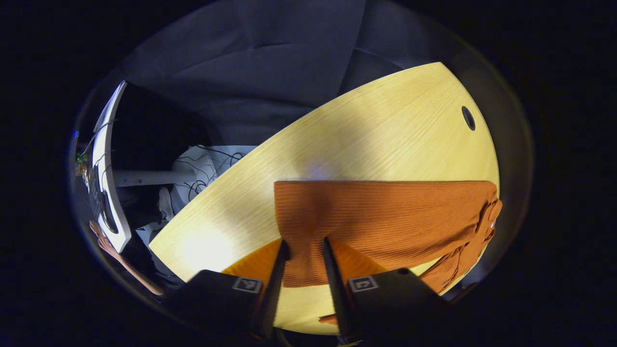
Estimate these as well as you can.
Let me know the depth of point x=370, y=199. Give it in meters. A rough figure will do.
0.14

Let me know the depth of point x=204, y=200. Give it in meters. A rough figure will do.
0.14

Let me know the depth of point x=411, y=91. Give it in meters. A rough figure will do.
0.14

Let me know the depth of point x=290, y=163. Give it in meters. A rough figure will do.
0.14

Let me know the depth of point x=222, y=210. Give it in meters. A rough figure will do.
0.14

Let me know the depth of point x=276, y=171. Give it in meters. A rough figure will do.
0.14

